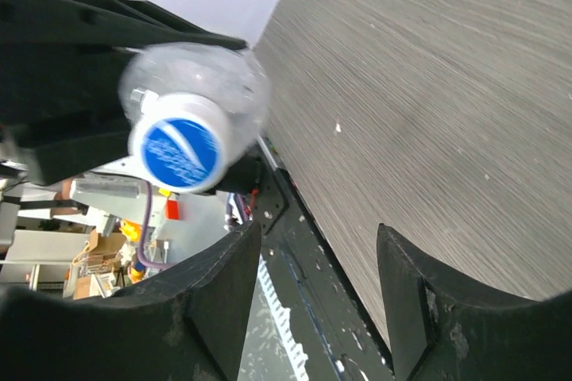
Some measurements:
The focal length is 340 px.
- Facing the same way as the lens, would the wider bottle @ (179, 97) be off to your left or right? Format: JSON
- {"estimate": "left"}
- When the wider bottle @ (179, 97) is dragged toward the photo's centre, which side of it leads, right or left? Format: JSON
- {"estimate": "right"}
